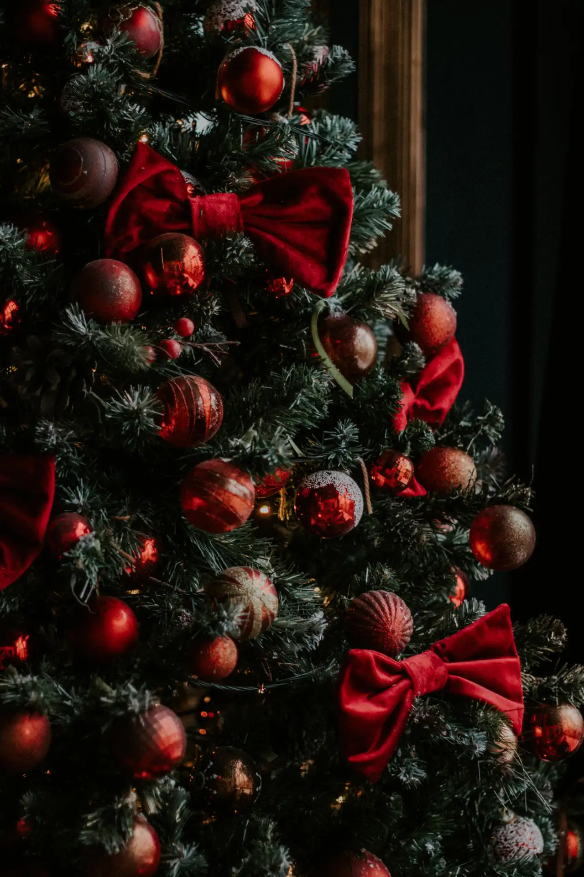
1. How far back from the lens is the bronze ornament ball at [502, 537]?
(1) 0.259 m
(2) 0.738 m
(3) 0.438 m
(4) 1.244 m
4
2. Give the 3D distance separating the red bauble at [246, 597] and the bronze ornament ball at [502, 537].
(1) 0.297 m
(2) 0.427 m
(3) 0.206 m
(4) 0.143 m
1
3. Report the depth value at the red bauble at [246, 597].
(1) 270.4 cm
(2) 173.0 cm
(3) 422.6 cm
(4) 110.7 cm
4
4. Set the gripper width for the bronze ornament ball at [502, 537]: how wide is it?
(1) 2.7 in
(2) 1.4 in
1
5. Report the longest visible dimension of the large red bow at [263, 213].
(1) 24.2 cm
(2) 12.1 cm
1
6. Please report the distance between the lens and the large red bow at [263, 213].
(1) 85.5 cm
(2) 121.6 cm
2
